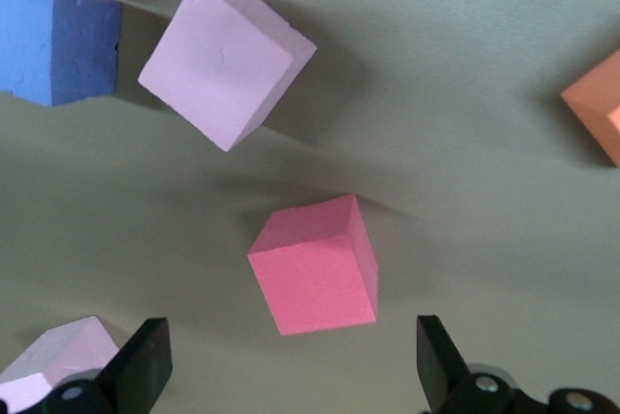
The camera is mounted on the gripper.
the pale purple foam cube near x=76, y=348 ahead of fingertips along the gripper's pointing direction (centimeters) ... 16.5
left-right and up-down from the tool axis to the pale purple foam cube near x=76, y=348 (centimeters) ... 18.7 to the left, 10.5 down
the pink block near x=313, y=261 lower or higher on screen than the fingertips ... higher
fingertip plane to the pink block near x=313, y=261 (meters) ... 0.070
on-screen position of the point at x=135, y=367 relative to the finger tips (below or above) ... below
